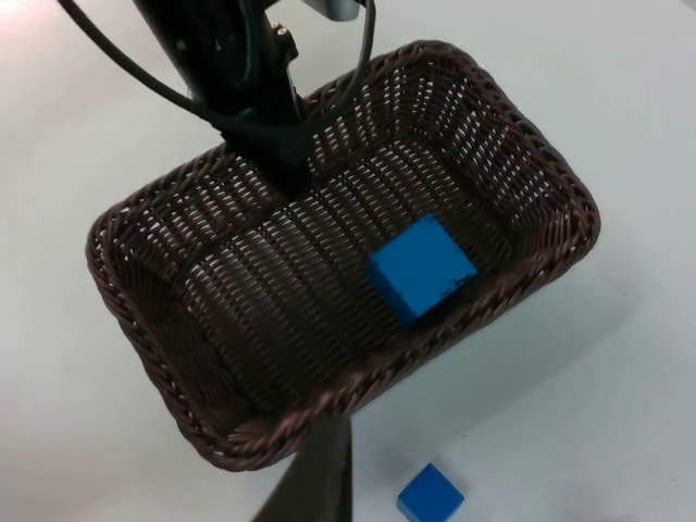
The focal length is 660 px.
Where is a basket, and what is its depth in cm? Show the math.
Location: (235, 287)
Endpoints: (144, 368), (524, 118)
Size in the image = √((524 − 144)² + (368 − 118)²) = 455 px
Actual size ≈ 29.9 cm
Distance = focal length × actual size ÷ size in the image = 660 × 29.9 ÷ 455 = 43.4 cm
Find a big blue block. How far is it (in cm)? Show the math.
Location: (419, 269)
Endpoints: (382, 297), (454, 241)
Size in the image = √((454 − 382)² + (297 − 241)²) = 91 px
Actual size ≈ 6.3 cm
Distance = focal length × actual size ÷ size in the image = 660 × 6.3 ÷ 91 = 45.7 cm
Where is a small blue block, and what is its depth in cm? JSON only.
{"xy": [429, 499], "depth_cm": 39.3}
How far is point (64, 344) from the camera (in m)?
0.475
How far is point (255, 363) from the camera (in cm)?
45.6
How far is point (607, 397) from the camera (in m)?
0.448
